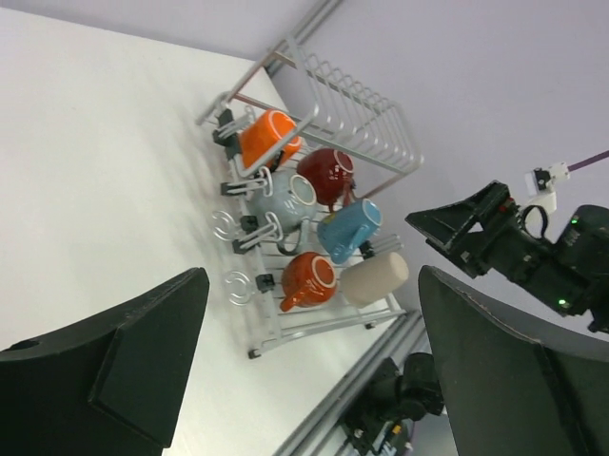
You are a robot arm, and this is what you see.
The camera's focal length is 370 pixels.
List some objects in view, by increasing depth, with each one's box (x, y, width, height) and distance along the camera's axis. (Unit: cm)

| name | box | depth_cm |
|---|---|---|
| orange mug | [280, 252, 57, 60] | 53.6 |
| gray mug | [248, 170, 69, 86] | 54.2 |
| orange mug | [239, 109, 63, 61] | 59.7 |
| cream mug | [340, 252, 69, 56] | 63.8 |
| blue mug | [317, 199, 66, 65] | 65.6 |
| white wire dish rack | [196, 33, 226, 325] | 68.3 |
| dark red mug | [296, 148, 58, 64] | 70.3 |

